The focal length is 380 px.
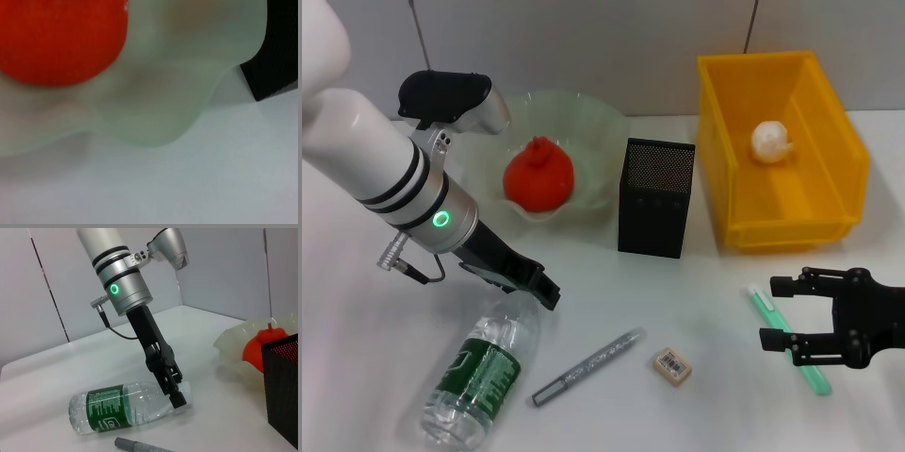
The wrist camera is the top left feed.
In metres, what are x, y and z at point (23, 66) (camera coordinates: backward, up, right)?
(-0.175, 0.021, -0.057)

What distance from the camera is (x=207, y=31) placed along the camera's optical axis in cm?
20.9

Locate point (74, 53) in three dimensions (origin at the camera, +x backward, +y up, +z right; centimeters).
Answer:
(-17.6, 2.7, -3.4)

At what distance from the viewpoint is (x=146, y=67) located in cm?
21.6

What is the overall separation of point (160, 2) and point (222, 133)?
90mm

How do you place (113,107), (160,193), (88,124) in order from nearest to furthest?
1. (88,124)
2. (113,107)
3. (160,193)

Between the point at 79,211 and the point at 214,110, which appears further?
the point at 214,110

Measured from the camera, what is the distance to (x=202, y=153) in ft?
0.73

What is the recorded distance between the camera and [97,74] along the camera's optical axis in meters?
0.20

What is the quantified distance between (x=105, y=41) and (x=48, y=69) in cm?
3.1

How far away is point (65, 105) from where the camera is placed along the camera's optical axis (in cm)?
17.0

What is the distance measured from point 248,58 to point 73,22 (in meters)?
0.08

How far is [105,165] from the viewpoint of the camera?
20.4 cm

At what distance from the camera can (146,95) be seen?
0.611ft

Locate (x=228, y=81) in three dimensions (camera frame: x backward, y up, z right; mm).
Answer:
(-245, 19, 50)

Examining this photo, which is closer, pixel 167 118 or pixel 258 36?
pixel 167 118

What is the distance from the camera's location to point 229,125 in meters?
0.23

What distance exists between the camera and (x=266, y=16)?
0.20m

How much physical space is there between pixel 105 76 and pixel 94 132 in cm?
3.2

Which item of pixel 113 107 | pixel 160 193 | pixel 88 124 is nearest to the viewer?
pixel 88 124

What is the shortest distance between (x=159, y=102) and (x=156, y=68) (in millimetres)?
36

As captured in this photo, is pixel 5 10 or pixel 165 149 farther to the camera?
pixel 165 149

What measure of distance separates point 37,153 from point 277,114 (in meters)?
0.15
